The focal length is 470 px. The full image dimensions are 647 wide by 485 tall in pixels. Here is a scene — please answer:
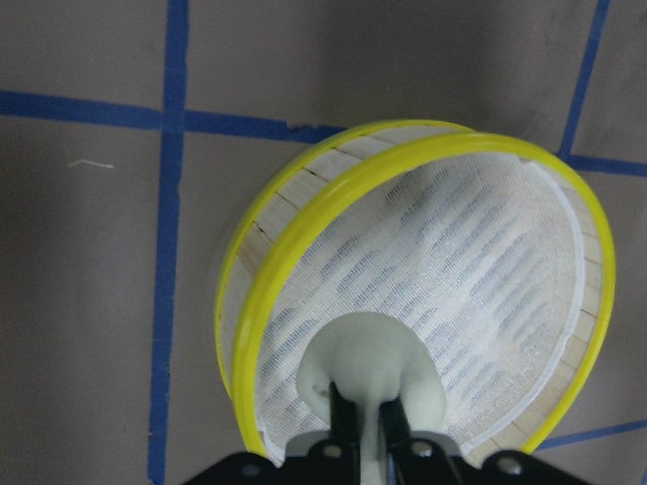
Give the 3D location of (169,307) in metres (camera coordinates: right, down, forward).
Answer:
(-0.083, 0.035, 0.245)

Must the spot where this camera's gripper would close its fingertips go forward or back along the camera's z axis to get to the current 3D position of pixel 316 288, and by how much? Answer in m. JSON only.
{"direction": "forward", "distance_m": 0.080}

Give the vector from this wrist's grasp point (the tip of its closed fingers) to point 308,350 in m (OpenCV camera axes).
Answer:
(-0.019, -0.018, 0.012)

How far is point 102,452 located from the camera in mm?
257

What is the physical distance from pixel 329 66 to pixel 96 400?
0.212 metres

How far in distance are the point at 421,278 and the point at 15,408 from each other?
22.0 centimetres

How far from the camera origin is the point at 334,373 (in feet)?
0.512

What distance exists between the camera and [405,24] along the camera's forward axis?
0.797 ft

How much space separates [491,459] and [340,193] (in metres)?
0.112

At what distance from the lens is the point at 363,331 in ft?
0.544

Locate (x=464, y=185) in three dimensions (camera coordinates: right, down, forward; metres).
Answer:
(0.074, -0.030, 0.253)

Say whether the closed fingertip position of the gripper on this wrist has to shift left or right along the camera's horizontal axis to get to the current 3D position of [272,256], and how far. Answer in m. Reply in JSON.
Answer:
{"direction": "left", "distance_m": 0.035}

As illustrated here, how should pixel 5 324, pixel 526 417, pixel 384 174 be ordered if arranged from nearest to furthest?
1. pixel 384 174
2. pixel 5 324
3. pixel 526 417

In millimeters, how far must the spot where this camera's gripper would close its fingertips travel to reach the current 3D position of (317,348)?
27

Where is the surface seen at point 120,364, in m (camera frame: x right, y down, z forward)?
(-0.109, 0.064, 0.245)

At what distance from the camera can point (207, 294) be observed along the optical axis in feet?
0.820

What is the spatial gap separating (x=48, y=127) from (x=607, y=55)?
32.0 cm

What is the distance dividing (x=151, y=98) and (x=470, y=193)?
6.63 inches

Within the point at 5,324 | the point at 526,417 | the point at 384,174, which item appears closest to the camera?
the point at 384,174

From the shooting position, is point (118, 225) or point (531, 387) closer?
point (118, 225)

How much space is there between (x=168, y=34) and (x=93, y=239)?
0.330 ft

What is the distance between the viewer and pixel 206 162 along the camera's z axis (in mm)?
229

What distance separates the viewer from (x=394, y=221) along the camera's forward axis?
0.245m

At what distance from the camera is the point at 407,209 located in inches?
9.66

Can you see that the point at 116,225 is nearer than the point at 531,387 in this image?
Yes

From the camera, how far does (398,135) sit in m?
0.223

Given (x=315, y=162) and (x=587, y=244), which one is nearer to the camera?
(x=315, y=162)
